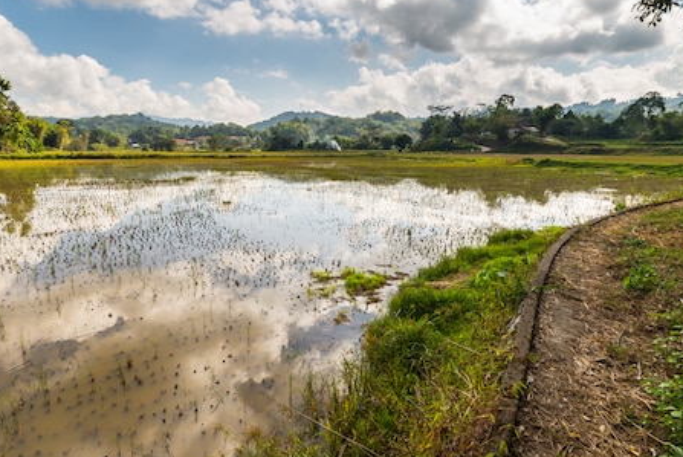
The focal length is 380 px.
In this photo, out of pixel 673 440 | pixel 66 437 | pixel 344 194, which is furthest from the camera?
pixel 344 194

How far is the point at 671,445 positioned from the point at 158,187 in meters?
25.8

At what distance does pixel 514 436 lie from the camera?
9.25 ft

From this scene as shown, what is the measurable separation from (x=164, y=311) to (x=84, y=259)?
4.39m

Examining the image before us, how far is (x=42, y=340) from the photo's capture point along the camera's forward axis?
5.63 m

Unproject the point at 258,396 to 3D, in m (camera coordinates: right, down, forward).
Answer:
(-1.07, 2.13, 4.76)

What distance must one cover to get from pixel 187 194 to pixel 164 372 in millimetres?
17209

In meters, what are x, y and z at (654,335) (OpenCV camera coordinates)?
(3.28, 1.14, 4.46)

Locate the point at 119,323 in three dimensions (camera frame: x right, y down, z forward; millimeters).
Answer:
(-3882, 1654, 6298)

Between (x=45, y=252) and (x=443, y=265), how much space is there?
10562 mm

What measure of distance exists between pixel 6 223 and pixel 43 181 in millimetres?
16029

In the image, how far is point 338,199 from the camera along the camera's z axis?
777 inches

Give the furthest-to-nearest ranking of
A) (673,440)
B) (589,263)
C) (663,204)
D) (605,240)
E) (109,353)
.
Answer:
(663,204)
(605,240)
(589,263)
(109,353)
(673,440)

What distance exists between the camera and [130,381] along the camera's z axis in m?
4.84

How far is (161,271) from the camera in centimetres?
886

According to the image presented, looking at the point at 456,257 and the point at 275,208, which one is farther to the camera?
the point at 275,208

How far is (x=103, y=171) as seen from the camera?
1309 inches

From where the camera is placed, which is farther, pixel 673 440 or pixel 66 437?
pixel 66 437

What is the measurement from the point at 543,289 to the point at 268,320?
4353mm

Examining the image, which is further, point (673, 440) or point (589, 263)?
point (589, 263)

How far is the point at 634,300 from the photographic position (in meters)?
5.55

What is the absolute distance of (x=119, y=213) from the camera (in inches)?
609

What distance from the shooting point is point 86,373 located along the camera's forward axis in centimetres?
489
